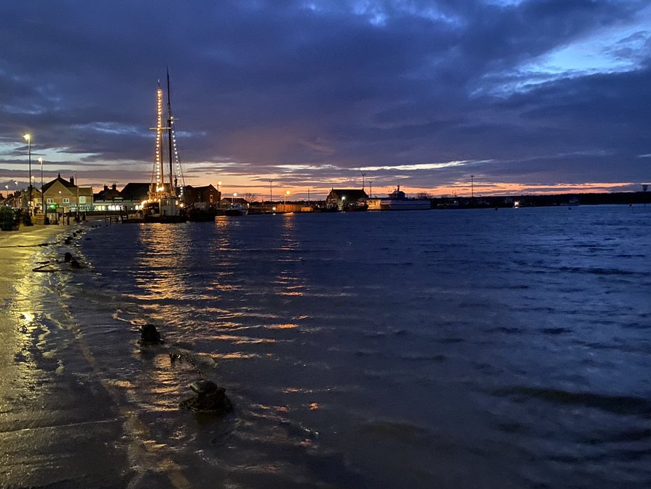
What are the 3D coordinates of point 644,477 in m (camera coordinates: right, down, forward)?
(3.25, 2.37, 5.98)

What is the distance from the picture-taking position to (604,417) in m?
7.73

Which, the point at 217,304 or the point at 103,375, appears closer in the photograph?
the point at 103,375

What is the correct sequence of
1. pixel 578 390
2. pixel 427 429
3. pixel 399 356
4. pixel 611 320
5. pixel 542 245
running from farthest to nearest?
pixel 542 245, pixel 611 320, pixel 399 356, pixel 578 390, pixel 427 429

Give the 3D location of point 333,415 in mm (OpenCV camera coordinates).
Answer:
(101, 2131, 7231)

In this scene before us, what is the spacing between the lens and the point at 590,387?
906 centimetres

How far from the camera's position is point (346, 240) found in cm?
6270

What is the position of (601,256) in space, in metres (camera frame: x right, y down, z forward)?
(19.05, 0.77, 39.62)

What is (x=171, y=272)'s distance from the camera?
89.1 feet

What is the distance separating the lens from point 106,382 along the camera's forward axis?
7.77 meters

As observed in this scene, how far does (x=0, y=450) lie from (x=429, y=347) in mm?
8066

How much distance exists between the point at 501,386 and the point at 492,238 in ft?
183

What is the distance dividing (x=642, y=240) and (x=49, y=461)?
6035 centimetres

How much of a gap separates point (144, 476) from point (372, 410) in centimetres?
331

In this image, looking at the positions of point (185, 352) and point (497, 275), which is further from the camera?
point (497, 275)

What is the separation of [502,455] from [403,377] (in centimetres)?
301

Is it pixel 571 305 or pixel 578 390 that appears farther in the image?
pixel 571 305

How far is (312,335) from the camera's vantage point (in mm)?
12339

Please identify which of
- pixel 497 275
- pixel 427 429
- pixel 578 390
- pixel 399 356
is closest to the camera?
pixel 427 429

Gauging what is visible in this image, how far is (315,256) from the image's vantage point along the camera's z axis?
3963 cm

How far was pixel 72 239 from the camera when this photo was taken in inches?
1966

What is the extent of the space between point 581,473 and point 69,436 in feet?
17.2

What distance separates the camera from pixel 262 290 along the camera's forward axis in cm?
2063
